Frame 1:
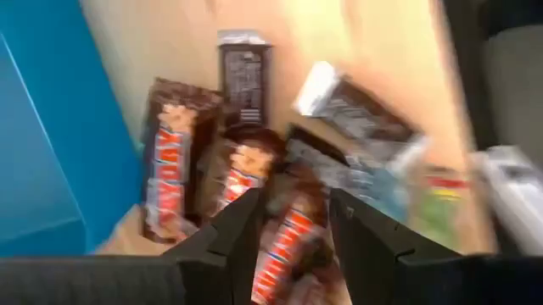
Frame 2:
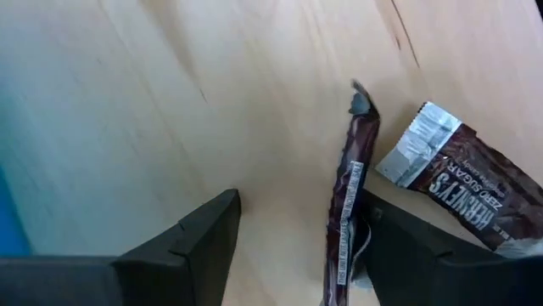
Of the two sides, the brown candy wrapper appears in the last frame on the right.
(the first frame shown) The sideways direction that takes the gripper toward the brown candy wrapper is left.
